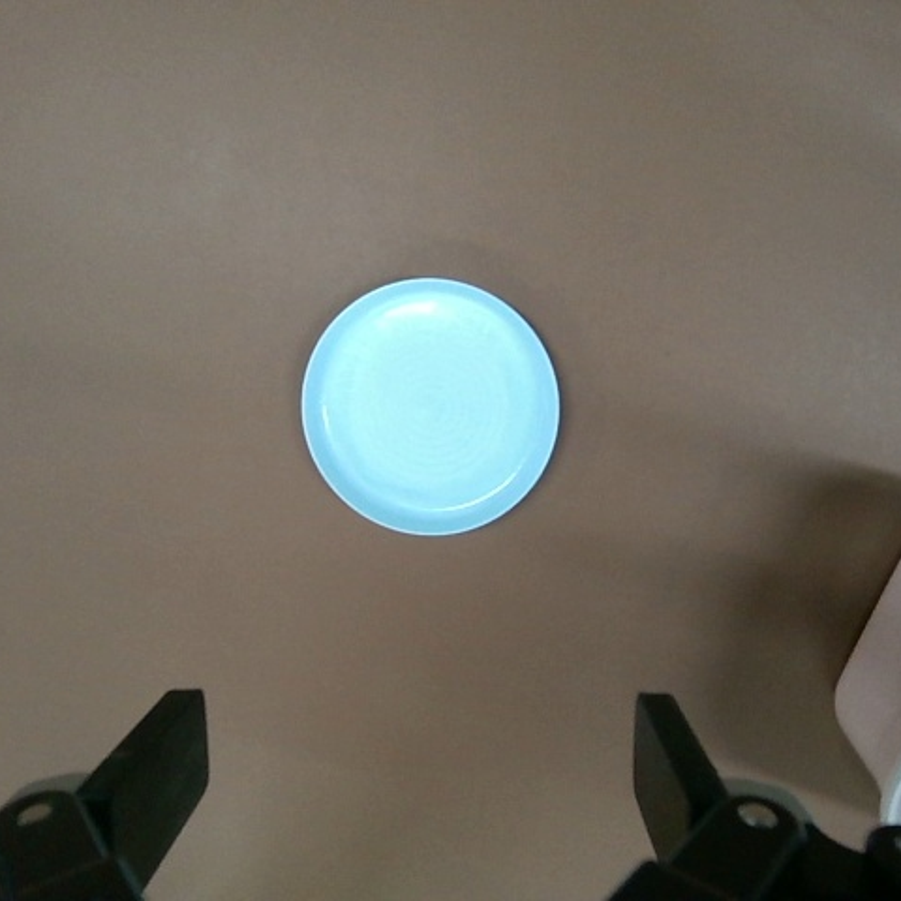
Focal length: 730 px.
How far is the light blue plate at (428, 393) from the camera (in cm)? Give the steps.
Actual span ≈ 18.6 cm
Edges: (430, 278), (430, 534)
Span in the image = 534 − 278 = 256 px
Depth = focal length × actual span ÷ span in the image = 730 × 18.6 ÷ 256 = 53.0 cm
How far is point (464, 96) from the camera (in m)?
0.50
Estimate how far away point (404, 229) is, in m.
0.52
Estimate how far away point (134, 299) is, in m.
0.54
